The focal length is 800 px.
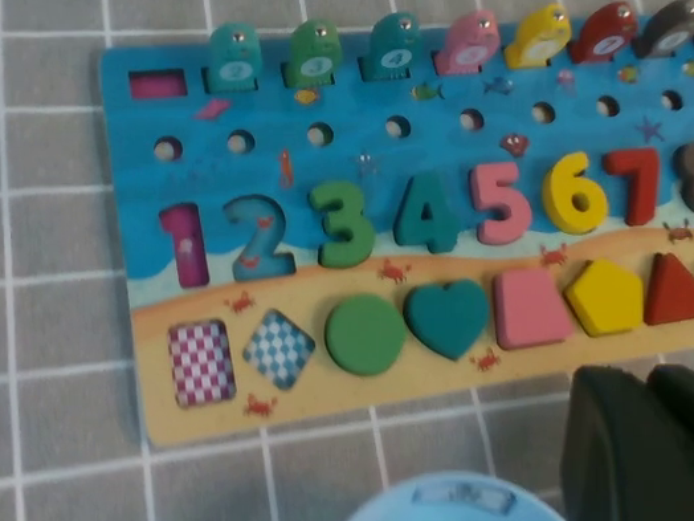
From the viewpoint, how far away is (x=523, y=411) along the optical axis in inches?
14.09

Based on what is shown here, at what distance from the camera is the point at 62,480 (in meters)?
0.313

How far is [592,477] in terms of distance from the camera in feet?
0.340

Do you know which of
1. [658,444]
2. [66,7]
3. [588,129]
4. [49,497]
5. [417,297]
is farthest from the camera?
[588,129]

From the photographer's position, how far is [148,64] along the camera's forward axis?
375 millimetres

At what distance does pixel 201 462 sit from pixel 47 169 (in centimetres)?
14.5

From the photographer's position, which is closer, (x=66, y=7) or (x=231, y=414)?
(x=231, y=414)

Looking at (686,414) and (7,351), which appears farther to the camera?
(7,351)

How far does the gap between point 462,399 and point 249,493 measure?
0.100m

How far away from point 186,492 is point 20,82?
197 mm

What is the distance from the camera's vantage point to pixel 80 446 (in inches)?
12.52

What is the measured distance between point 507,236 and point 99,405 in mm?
193

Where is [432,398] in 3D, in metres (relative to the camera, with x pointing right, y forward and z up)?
(0.037, 0.352, -0.060)

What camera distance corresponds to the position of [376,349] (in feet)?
1.124

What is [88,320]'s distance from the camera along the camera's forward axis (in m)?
0.335

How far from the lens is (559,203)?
1.258ft

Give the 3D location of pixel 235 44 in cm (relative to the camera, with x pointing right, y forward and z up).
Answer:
(-4.9, 35.0, 9.4)

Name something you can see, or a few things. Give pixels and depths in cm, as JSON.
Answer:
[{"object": "green fish", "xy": [309, 52], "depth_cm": 36.3}]
